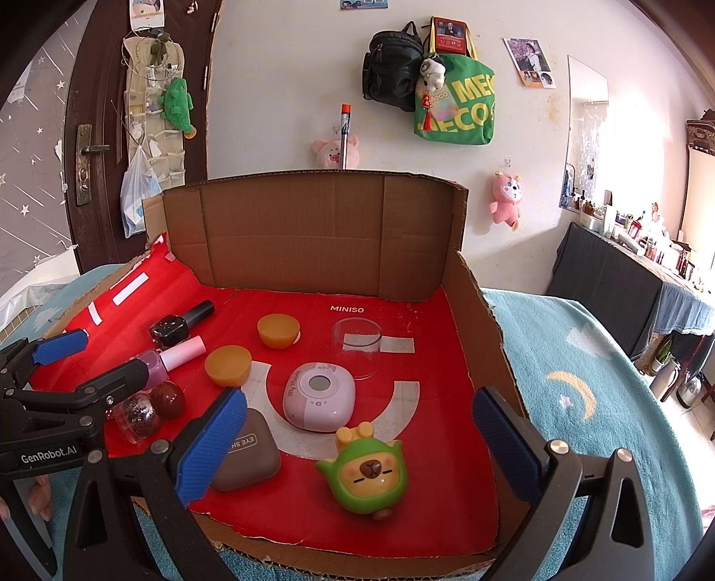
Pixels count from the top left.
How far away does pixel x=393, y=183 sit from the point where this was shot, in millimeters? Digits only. 234
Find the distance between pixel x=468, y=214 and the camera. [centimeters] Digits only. 109.7
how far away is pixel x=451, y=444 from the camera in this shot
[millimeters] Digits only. 148
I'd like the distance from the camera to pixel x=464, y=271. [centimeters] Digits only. 20.0
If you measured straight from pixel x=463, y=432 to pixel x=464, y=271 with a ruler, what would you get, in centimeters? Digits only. 12.0
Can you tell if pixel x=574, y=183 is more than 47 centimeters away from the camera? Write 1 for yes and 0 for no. 1
